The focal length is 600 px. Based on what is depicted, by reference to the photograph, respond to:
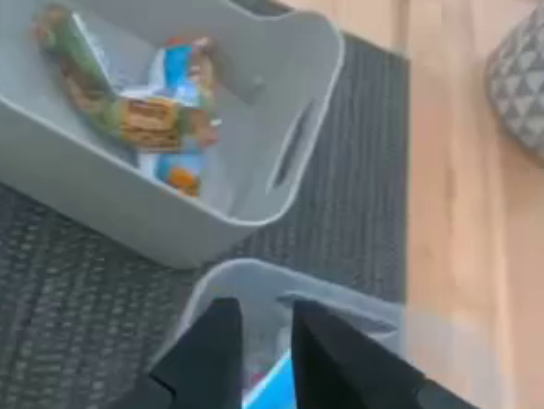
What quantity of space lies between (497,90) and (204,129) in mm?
268

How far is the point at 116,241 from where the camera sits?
0.947 feet

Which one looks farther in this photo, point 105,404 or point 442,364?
point 442,364

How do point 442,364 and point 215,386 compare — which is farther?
point 442,364

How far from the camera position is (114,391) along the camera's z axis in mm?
261

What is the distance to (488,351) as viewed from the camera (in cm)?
37.0

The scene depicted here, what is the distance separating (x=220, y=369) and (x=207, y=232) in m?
0.171

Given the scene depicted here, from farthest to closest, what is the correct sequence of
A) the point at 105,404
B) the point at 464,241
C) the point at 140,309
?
the point at 464,241 → the point at 140,309 → the point at 105,404

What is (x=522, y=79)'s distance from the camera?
1.473 ft

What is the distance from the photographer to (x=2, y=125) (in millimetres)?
226

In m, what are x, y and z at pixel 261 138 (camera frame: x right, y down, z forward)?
(-0.008, -0.038, 0.348)

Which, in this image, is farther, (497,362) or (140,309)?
(497,362)

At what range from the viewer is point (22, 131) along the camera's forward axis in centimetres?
22.4

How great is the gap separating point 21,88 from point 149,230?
0.114m

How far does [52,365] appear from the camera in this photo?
0.832 feet

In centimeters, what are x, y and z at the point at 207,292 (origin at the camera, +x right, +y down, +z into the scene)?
(-2.5, 3.3, 22.2)

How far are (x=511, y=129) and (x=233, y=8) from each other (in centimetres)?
24.8

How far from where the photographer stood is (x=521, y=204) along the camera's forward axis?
1.447 feet

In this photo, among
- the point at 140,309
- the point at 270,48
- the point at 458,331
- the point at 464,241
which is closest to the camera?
the point at 140,309

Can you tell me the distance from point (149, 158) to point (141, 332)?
3.45 inches

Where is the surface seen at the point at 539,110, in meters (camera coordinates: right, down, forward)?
(0.187, -0.066, 0.443)

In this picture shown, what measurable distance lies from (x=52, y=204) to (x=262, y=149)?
0.122 metres

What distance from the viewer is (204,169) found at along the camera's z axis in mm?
331
